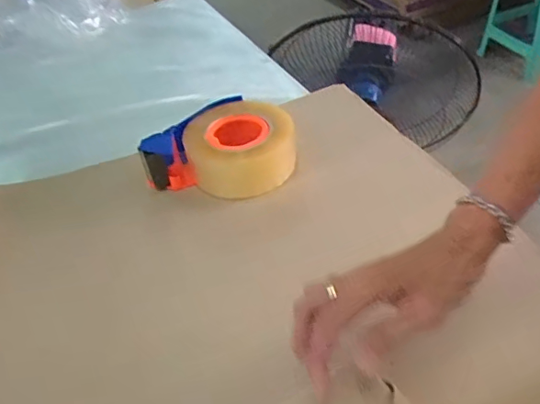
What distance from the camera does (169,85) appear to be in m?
0.797

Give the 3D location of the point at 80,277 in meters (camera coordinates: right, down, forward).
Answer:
(-0.212, 0.085, 0.580)

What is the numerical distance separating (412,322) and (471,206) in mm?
94

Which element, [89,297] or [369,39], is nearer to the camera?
[89,297]

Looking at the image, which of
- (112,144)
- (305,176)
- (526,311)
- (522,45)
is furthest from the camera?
(522,45)

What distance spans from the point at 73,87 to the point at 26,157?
20.4 centimetres

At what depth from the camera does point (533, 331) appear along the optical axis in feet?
1.340

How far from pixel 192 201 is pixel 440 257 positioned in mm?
321

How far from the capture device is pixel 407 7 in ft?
7.111

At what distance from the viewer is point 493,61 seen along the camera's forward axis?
207.0 centimetres

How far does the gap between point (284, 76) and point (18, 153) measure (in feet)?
1.288

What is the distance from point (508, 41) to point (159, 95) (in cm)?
179.1

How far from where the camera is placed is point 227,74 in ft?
2.486

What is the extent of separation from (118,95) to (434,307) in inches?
23.68

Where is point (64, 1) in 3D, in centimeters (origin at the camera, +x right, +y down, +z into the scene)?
(-35.9, -35.1, 90.8)

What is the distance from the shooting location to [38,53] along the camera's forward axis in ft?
2.992

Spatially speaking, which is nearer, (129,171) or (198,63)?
(129,171)

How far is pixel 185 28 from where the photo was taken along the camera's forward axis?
957mm

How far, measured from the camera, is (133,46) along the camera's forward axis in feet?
3.022

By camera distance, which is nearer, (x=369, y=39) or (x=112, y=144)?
(x=112, y=144)

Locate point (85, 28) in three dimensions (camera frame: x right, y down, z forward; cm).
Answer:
(-32.8, -31.0, 92.5)

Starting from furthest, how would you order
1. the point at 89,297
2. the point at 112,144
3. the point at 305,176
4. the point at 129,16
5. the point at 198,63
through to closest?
the point at 129,16 → the point at 198,63 → the point at 112,144 → the point at 305,176 → the point at 89,297

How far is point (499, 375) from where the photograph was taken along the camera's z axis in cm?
38.4
